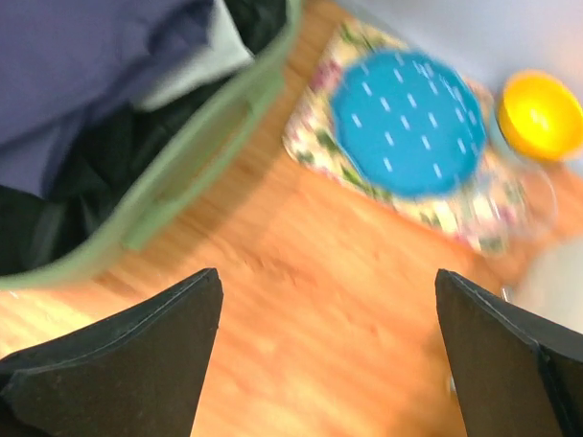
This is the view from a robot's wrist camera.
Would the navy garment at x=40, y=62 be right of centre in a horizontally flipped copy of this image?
yes

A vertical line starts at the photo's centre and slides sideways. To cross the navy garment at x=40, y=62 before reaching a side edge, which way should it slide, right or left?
left

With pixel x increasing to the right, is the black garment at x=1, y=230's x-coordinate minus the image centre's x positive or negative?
negative

